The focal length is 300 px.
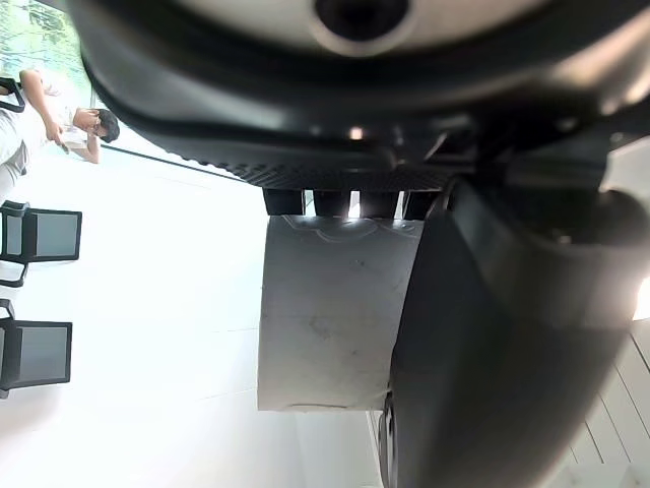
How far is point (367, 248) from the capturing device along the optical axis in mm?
95

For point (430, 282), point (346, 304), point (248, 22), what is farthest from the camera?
point (346, 304)

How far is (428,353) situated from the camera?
0.06 meters

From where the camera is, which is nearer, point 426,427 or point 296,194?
point 426,427

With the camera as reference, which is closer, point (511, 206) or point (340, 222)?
point (511, 206)

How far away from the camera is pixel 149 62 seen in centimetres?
4.2

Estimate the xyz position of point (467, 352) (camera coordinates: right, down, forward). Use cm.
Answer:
(2.1, 1.5, 5.1)

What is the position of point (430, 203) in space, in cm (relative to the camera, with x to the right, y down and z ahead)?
(3.0, -1.8, 9.9)

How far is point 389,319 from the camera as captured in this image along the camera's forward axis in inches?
3.43

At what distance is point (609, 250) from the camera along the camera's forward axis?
0.04 m

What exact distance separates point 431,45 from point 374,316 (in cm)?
6.6

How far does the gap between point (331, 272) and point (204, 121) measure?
54mm

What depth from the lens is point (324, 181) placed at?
2.79 inches

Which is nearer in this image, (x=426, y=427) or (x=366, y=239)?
(x=426, y=427)

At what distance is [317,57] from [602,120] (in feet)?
0.14

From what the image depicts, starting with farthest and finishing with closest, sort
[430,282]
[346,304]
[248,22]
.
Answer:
[346,304] → [430,282] → [248,22]

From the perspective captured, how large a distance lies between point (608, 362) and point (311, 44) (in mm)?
63

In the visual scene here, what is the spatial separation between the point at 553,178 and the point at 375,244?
55 mm

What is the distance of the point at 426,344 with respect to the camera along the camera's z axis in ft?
0.20

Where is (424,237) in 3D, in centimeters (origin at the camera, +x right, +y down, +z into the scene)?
(1.8, -0.5, 6.5)

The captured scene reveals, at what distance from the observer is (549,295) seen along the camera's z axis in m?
0.04

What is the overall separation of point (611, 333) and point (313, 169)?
5.6 cm

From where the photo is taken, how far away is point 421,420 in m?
0.06
